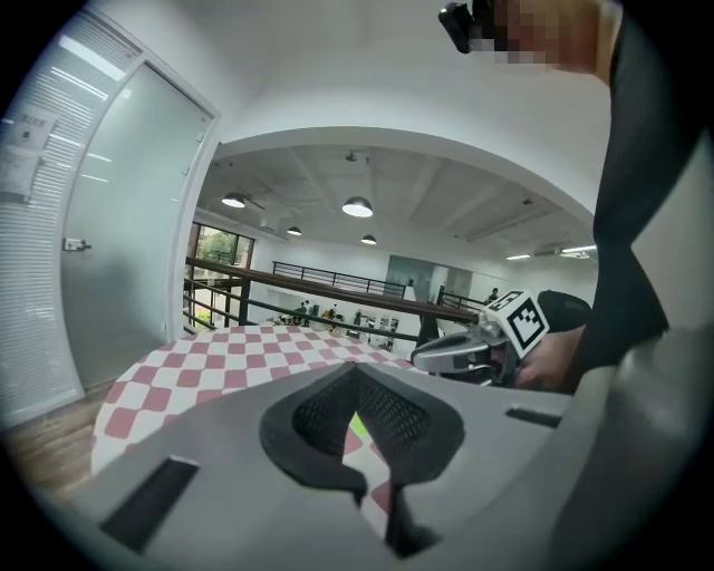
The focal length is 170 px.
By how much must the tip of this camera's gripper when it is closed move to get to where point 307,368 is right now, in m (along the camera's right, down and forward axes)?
(-0.176, 0.258, 0.431)

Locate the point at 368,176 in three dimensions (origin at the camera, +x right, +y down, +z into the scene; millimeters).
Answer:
(334, -2558, 3740)

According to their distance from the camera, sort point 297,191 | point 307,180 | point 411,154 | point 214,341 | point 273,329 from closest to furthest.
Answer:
point 214,341 < point 273,329 < point 411,154 < point 307,180 < point 297,191

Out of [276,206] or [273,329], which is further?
[276,206]

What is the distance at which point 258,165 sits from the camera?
128.72 inches

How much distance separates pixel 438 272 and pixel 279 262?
273.95 inches

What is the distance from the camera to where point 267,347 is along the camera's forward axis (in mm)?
613

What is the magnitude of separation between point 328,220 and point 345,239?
1.053 meters

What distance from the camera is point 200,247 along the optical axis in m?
3.778

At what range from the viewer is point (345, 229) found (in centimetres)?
658.5

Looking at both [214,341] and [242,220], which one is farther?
[242,220]

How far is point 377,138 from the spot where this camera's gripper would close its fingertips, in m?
1.470

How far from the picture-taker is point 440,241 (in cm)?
633.7

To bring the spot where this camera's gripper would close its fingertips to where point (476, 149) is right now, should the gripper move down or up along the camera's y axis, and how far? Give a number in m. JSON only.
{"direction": "up", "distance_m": 1.000}

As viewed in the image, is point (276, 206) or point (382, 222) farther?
point (382, 222)

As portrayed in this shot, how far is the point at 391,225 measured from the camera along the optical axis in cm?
645.7

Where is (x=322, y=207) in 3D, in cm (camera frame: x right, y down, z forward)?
(-126.5, -286.9, 625.7)

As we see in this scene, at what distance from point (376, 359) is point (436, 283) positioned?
22.351 feet

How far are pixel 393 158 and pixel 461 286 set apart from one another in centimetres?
563.8

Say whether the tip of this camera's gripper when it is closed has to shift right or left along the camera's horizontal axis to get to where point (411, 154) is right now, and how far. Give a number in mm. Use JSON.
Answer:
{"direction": "right", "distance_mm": 1102}

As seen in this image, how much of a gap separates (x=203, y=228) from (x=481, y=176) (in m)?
7.145

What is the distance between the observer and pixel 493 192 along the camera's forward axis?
304.8 cm

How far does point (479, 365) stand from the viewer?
0.575 ft

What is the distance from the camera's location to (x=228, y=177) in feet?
11.112

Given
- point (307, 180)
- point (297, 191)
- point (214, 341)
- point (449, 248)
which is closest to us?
point (214, 341)

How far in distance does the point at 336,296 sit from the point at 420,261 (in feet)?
20.700

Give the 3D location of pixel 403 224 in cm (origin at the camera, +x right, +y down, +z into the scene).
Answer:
(192.6, -224.3, 639.9)
